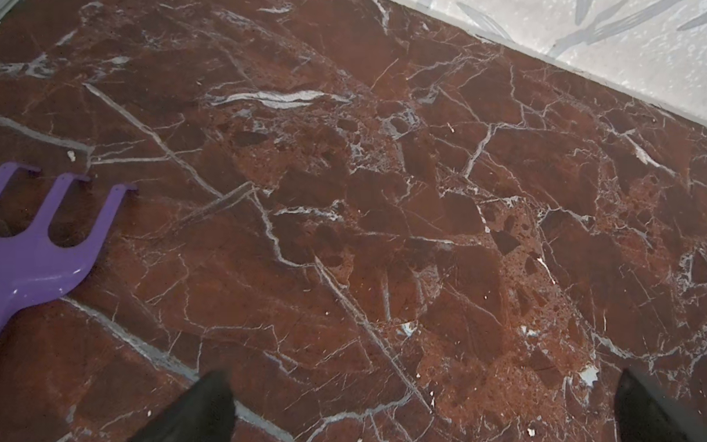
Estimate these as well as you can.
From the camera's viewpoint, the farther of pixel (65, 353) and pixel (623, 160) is pixel (623, 160).
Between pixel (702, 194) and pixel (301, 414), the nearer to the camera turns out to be pixel (301, 414).
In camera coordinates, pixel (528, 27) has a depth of 0.49 metres.
